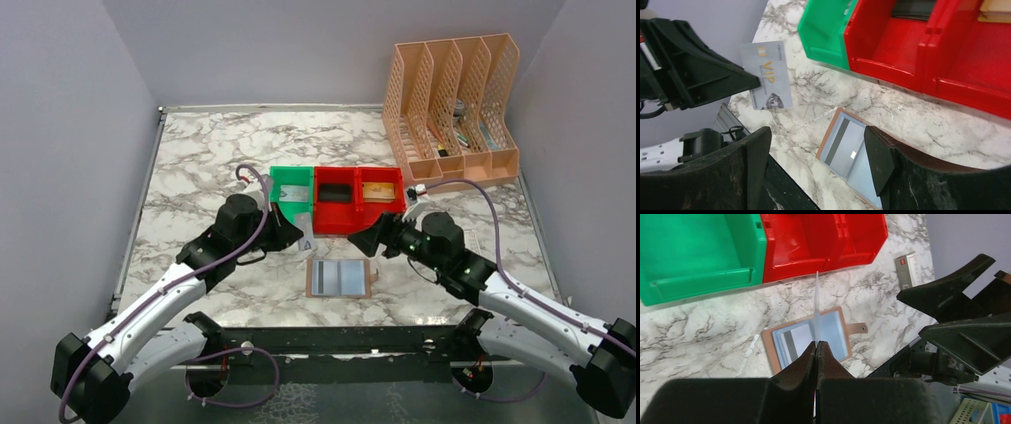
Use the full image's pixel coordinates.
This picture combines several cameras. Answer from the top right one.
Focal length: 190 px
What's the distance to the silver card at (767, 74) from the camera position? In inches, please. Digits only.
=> 9.3
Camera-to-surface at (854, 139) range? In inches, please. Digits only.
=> 11.9
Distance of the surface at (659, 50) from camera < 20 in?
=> Yes
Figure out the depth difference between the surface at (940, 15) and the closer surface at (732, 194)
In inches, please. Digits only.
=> 4.1
